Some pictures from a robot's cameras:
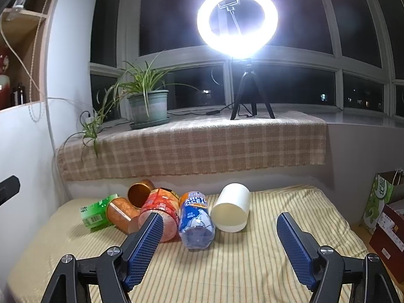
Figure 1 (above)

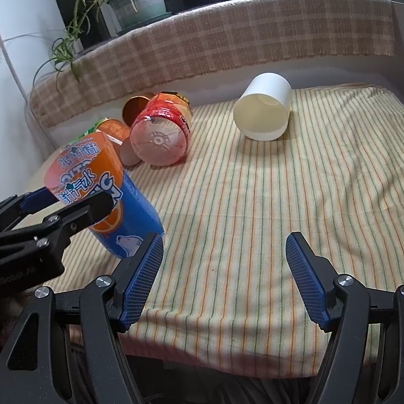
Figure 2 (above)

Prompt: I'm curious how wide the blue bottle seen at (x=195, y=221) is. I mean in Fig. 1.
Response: My estimate is 2.3 inches.

